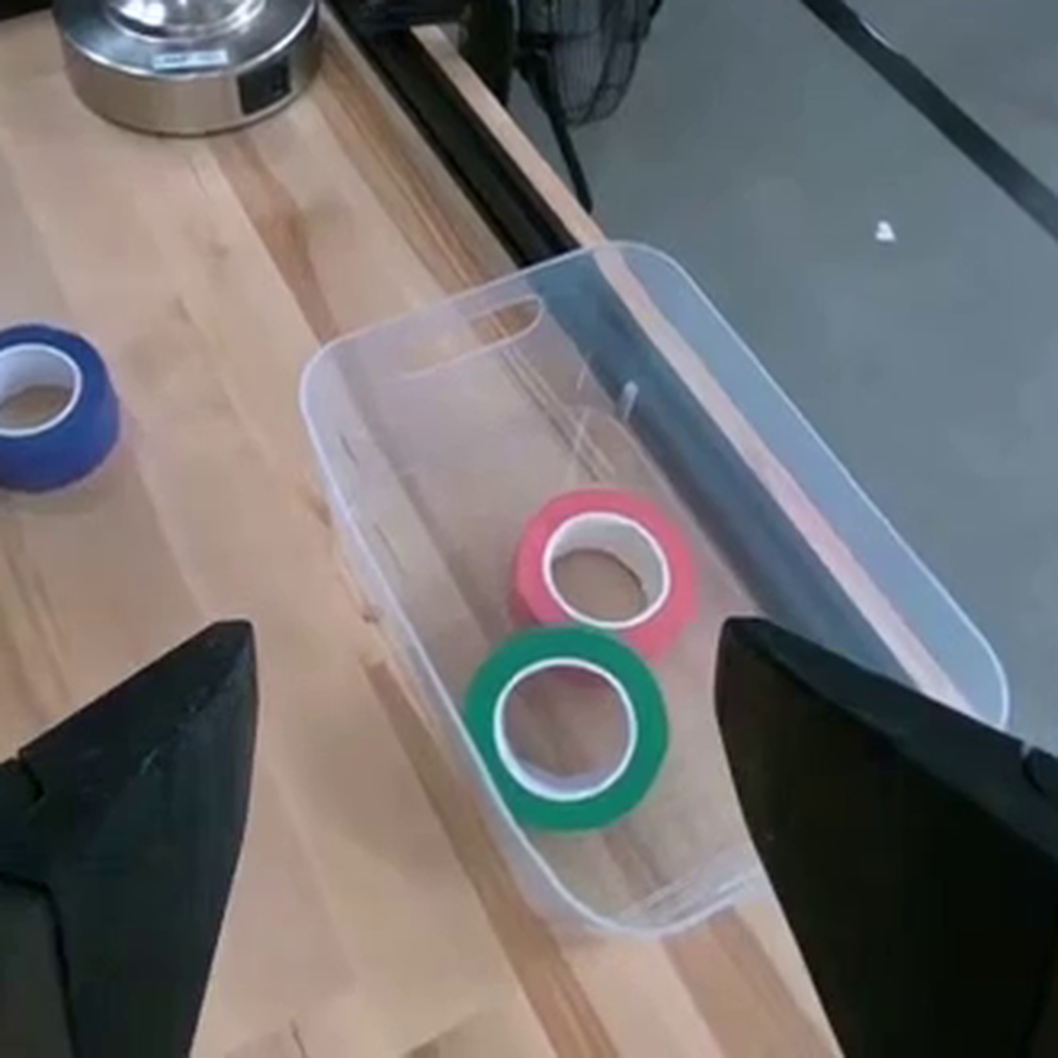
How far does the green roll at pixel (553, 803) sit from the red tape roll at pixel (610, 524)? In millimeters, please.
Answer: 100 mm
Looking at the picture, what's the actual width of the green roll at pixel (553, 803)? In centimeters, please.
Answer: 6 cm
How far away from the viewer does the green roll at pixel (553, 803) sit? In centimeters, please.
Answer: 31 cm
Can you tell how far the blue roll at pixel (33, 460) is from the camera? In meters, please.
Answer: 0.38 m
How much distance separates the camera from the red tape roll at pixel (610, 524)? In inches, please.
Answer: 14 in
